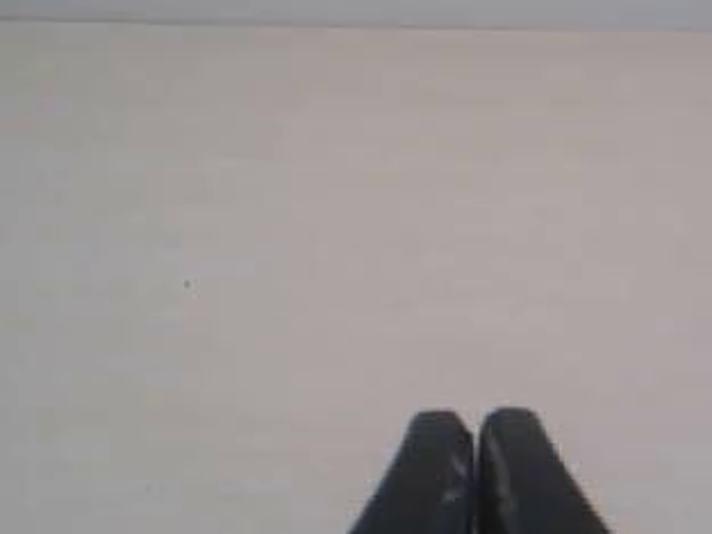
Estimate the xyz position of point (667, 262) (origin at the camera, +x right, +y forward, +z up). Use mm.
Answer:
(133, 471, 2)

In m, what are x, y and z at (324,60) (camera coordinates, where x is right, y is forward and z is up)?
(-0.018, 0.642, 0.119)

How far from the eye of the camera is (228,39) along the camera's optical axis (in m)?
0.67

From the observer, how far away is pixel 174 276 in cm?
48.1

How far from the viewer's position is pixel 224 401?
1.366 feet

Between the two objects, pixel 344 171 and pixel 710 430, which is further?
pixel 344 171

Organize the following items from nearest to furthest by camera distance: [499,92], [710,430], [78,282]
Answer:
[710,430] < [78,282] < [499,92]

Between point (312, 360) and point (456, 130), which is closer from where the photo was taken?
point (312, 360)

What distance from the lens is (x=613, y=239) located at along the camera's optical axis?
0.49m

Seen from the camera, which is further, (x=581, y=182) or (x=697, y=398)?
(x=581, y=182)

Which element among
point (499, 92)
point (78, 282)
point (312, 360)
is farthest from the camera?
point (499, 92)

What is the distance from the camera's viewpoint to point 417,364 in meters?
0.43

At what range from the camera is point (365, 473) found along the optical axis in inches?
15.11

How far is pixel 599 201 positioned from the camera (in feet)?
1.68

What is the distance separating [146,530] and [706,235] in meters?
0.27

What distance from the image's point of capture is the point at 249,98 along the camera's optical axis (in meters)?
0.61

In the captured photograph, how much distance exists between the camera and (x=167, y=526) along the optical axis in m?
0.37

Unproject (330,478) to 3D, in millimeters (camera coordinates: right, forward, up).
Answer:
(-8, 383, -70)

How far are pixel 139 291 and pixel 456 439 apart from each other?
37.5 centimetres

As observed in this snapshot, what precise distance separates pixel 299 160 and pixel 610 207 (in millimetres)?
154

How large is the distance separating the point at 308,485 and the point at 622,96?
12.27 inches

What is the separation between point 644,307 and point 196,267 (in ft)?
0.62

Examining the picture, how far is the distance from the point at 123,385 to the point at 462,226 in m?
0.16
